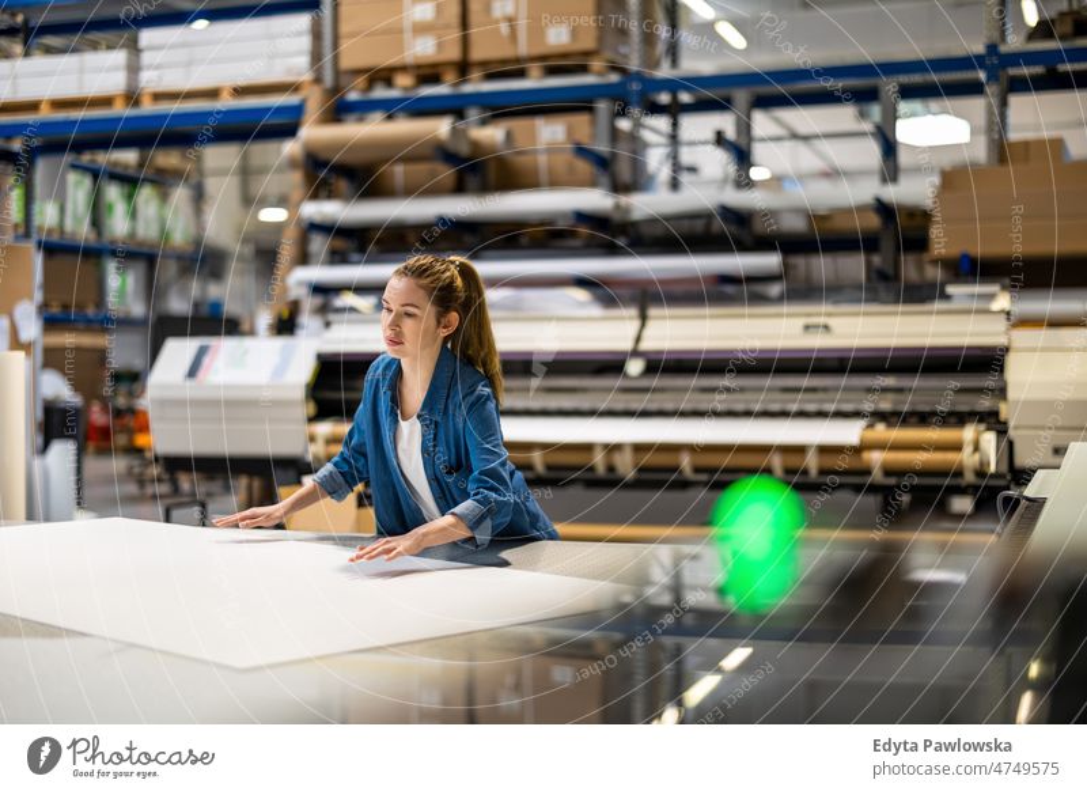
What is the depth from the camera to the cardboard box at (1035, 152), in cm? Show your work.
Opposite edges: (1001, 156), (1069, 151)
True span parallel to the image plane ~ 26.8 cm
Apparent span = sqrt((1069 - 1001)**2 + (156 - 151)**2) = 68 px
Focal length ~ 1210 px
Distance from the camera = focal length * true span / apparent span = 1210 * 26.8 / 68 = 476.9 cm
